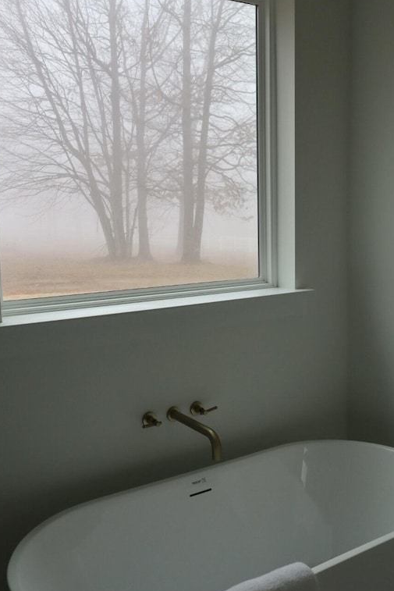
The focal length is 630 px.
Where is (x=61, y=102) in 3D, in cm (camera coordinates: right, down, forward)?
(-45, -64, 214)

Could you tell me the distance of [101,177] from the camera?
2.24 meters

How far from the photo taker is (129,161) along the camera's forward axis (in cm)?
229

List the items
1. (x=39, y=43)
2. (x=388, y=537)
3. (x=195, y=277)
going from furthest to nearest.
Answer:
(x=195, y=277) → (x=39, y=43) → (x=388, y=537)

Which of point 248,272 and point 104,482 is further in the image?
point 248,272

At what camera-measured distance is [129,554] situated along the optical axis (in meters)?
2.02

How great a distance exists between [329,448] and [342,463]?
0.08 metres

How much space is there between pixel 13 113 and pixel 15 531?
4.38 ft

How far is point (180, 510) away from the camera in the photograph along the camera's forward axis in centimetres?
212

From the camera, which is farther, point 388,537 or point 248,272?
point 248,272

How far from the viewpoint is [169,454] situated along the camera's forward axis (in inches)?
90.5

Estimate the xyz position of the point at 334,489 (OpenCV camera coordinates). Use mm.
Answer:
(525, 740, 2368)

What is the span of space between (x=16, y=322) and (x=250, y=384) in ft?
3.15

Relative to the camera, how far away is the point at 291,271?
2563 millimetres

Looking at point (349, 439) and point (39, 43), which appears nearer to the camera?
point (39, 43)

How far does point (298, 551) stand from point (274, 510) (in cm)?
18

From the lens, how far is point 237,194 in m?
2.56

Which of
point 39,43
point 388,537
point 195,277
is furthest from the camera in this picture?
point 195,277

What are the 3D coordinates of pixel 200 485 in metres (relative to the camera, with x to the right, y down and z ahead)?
(0.01, 0.66, 2.16)

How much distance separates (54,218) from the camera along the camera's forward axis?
2.18 m

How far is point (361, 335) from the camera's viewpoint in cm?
268

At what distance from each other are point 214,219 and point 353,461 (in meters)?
1.08

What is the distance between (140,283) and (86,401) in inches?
19.6
